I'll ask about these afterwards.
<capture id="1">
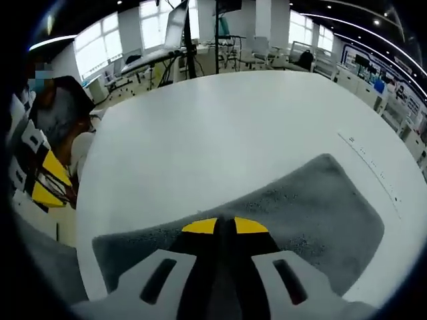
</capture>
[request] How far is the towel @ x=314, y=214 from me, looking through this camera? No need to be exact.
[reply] 5 in
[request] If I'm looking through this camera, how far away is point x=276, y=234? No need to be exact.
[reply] 5 in
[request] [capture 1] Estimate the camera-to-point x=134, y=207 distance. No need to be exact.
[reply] 6 in
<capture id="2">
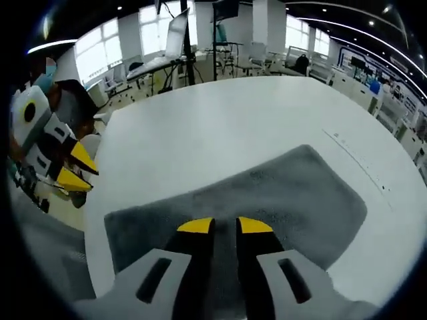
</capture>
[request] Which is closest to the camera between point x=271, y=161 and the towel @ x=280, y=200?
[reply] the towel @ x=280, y=200
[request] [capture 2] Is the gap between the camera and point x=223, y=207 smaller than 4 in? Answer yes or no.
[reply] no
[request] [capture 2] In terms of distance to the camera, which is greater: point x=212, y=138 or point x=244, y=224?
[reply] point x=212, y=138
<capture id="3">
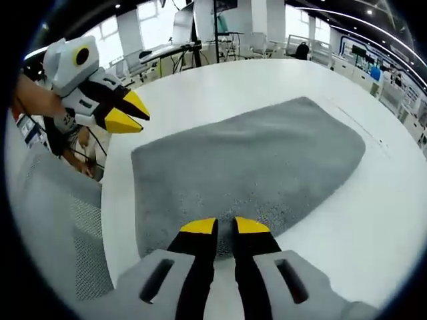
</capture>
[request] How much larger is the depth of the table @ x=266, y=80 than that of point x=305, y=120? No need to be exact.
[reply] 6 in
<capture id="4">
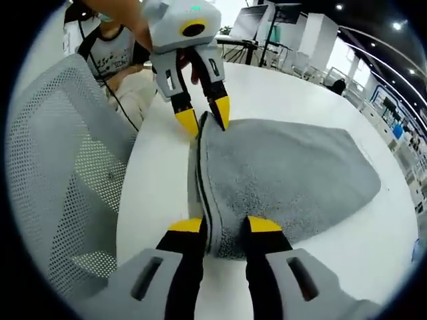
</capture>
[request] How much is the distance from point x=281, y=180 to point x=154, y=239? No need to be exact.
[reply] 6 in
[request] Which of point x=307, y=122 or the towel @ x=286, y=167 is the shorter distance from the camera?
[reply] the towel @ x=286, y=167
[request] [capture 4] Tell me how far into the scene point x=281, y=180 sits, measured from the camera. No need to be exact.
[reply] 6 in
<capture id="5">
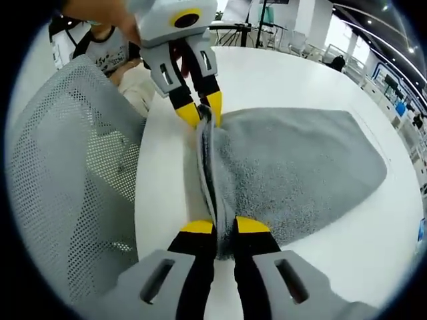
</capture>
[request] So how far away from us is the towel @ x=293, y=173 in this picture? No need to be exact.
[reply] 6 in
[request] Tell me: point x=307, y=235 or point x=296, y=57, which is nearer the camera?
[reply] point x=307, y=235
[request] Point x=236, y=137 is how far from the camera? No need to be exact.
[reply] 7 in
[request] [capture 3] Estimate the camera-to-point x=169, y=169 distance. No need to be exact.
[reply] 7 in
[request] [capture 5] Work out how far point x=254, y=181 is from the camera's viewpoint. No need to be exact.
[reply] 6 in
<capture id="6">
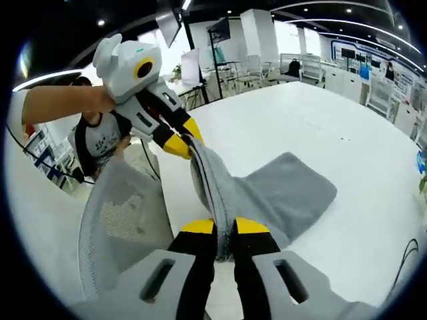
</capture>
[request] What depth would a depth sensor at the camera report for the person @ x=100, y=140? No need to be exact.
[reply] 26 in
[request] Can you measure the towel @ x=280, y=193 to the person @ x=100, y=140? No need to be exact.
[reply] 40 in
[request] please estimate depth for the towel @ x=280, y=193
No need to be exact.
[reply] 12 in
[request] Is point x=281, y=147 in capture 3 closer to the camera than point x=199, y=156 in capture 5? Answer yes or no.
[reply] no
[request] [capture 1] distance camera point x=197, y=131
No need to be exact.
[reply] 10 in
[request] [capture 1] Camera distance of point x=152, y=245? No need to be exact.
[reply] 4 in
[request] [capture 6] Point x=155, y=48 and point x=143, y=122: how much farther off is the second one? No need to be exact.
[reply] 2 in
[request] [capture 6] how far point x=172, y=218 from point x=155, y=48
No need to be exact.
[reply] 13 in
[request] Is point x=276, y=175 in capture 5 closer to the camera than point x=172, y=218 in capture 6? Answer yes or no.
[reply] yes
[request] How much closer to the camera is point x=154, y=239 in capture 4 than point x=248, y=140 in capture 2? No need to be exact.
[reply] 7 in
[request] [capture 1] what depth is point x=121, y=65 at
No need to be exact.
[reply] 99 in
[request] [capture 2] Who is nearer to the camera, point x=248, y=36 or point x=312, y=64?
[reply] point x=312, y=64
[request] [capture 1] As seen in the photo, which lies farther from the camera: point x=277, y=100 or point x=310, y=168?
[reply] point x=277, y=100
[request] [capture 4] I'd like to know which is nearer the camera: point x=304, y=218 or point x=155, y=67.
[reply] point x=304, y=218
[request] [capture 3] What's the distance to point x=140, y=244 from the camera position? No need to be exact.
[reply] 5 in
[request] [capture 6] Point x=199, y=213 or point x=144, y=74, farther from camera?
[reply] point x=199, y=213
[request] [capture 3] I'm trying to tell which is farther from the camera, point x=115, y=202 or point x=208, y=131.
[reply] point x=208, y=131
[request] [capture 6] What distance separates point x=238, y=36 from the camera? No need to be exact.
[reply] 144 in
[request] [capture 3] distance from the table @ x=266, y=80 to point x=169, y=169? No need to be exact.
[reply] 16 in
